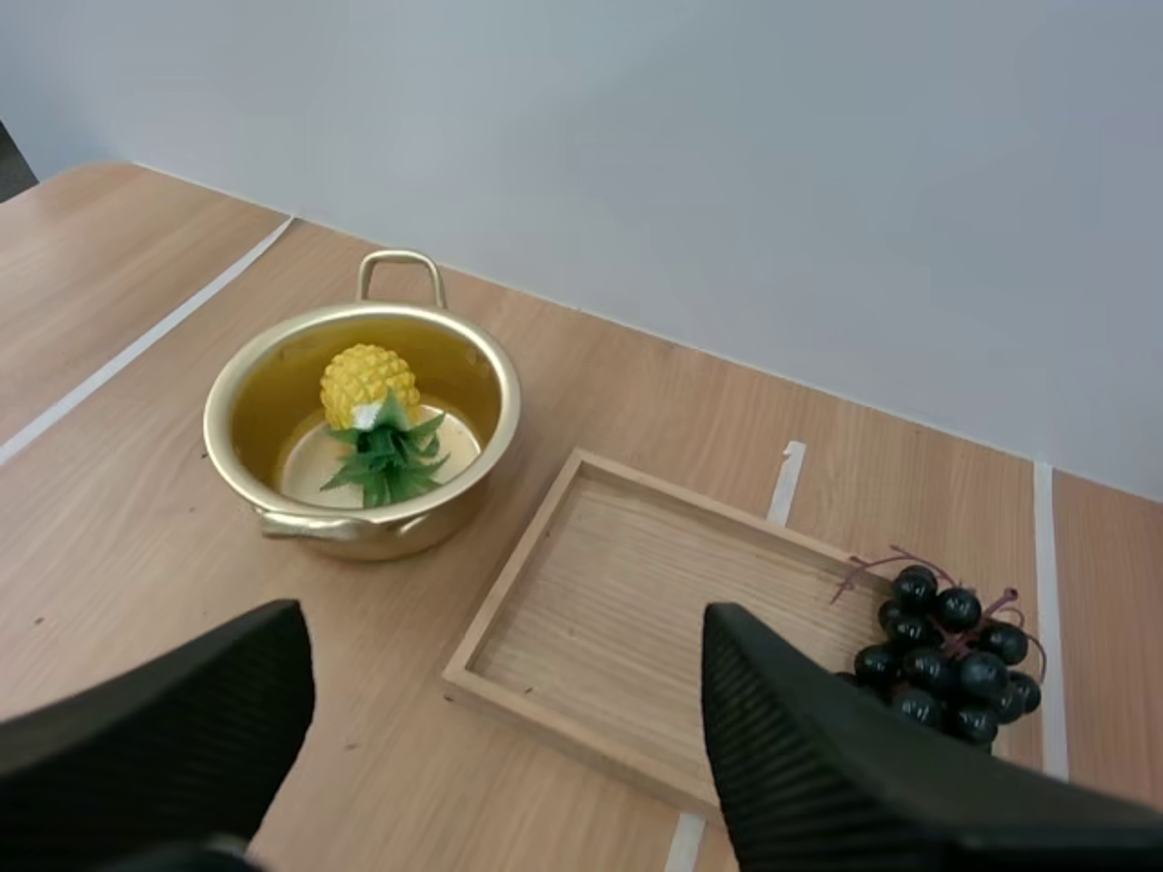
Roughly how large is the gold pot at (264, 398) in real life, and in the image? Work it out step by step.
Actual size ≈ 16.3 cm
Edge pixels: (253, 508), (490, 336)
Size in the image = sqrt((490 - 253)^2 + (508 - 336)^2) = 293 px
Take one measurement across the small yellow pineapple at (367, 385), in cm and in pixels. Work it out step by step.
Actual size ≈ 5.4 cm
Edge pixels: (322, 392), (415, 378)
Size in the image = sqrt((415 - 322)^2 + (392 - 378)^2) = 94 px
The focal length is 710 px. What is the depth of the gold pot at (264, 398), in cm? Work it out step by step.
Distance = focal length * actual size / size in the image = 710 * 16.3 / 293 = 39.5 cm
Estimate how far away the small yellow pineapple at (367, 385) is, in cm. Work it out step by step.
Distance = focal length * actual size / size in the image = 710 * 5.4 / 94 = 40.8 cm
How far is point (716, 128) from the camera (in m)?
0.411
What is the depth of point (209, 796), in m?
0.087
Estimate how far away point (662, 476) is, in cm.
45.5
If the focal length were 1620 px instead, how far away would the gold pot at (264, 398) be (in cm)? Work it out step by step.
Distance = focal length * actual size / size in the image = 1620 * 16.3 / 293 = 90.1 cm
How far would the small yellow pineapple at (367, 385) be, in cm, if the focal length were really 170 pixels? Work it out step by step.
Distance = focal length * actual size / size in the image = 170 * 5.4 / 94 = 9.8 cm
